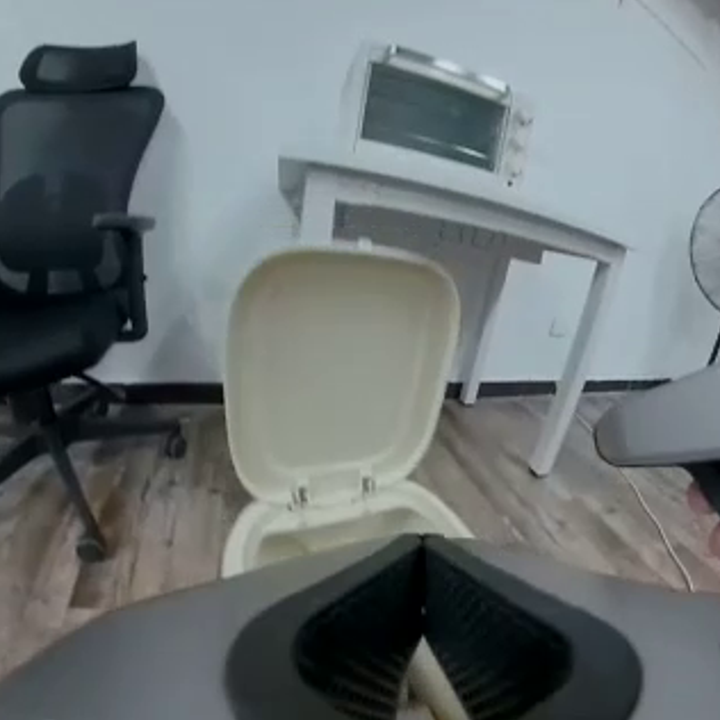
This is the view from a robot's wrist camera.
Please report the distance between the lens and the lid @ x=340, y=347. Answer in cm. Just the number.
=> 26.1
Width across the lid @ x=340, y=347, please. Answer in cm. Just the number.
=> 18.2
